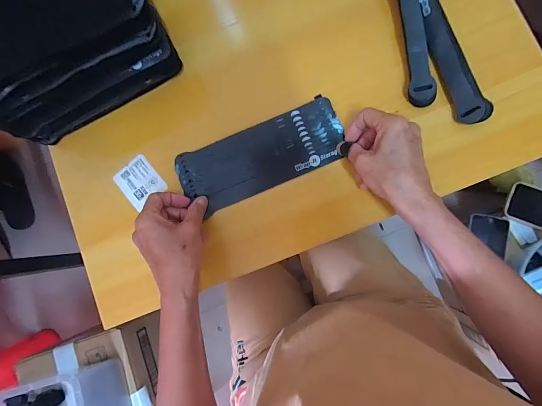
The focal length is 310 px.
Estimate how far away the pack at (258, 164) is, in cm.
37.2
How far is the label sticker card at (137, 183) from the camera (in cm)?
38.9
